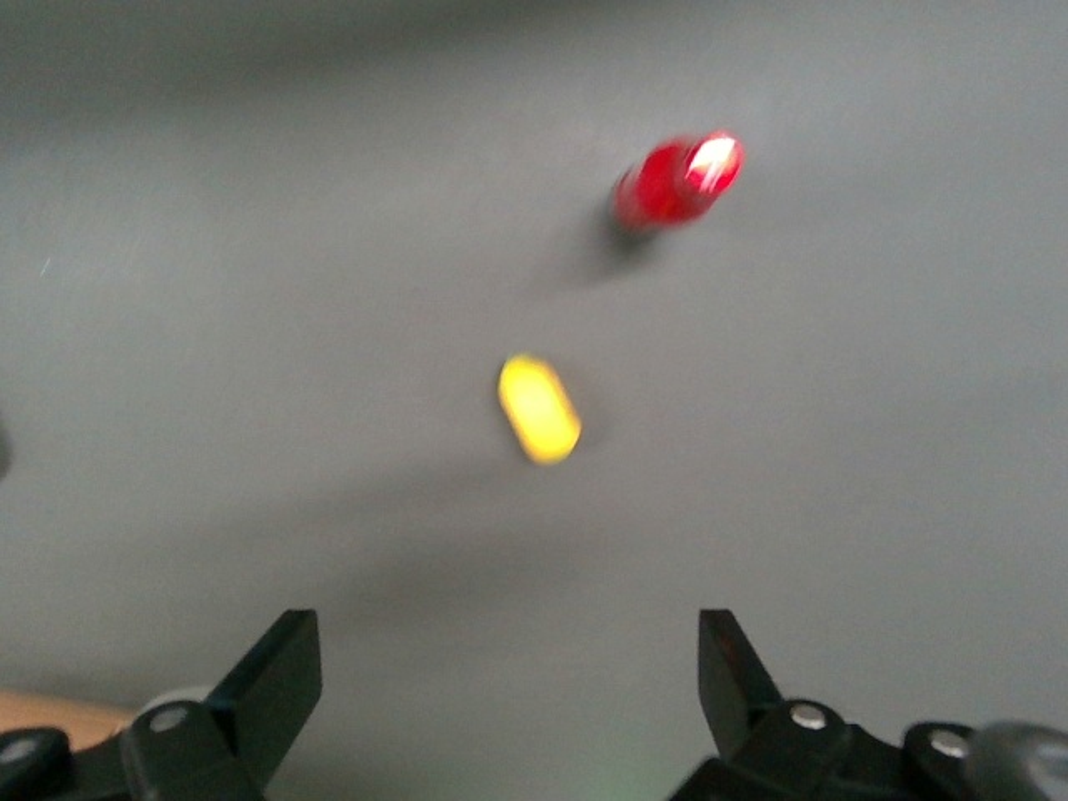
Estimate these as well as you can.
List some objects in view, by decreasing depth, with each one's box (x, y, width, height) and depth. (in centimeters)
yellow capsule-shaped object: [499, 354, 83, 112]; 48.9 cm
red bottle: [612, 130, 132, 102]; 35.2 cm

